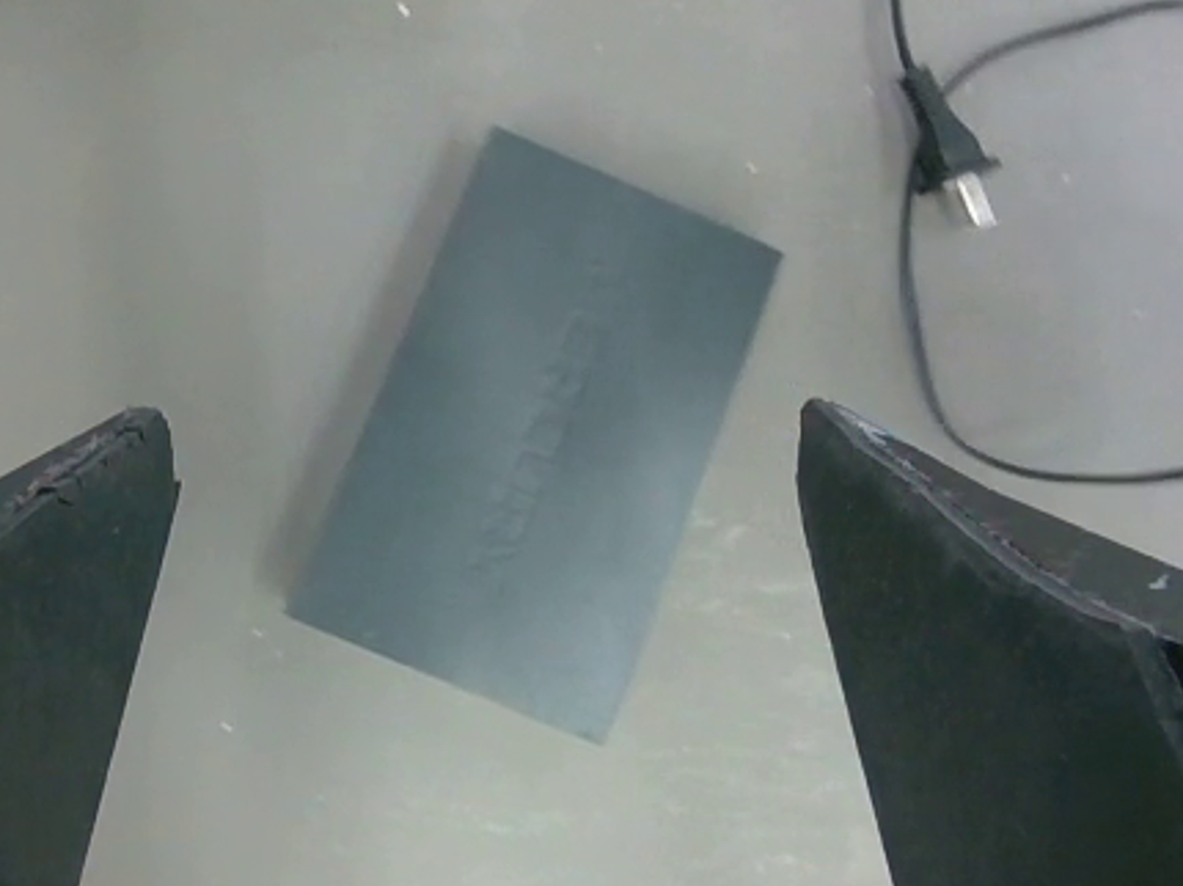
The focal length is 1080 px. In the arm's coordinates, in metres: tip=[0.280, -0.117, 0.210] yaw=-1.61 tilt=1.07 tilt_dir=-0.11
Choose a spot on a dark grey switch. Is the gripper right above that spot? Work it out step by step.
Dark grey switch: at (543, 430)
Spot straight below the gripper: (414, 468)
Error right in the image ≈ 0.039 m
Error up in the image ≈ 0.012 m
Image right, in the arm's axes = (cos(yaw), sin(yaw)) = (cos(-1.61), sin(-1.61)) = (-0.039, -0.999)
Image up, in the arm's axes = (-sin(yaw), cos(yaw)) = (0.999, -0.039)
Move = error right · image right + error up · image up = 0.039 · (-0.039, -0.999) + 0.012 · (0.999, -0.039) = (0.010, -0.039) m
Target = tip + move = (0.280, -0.117) + (0.010, -0.039) = (0.290, -0.156) m
Length of the move = √(0.010² + (-0.039)²) = 0.040 m
Lined up (within 0.02 m)? 0.040 ≥ 0.02, so no
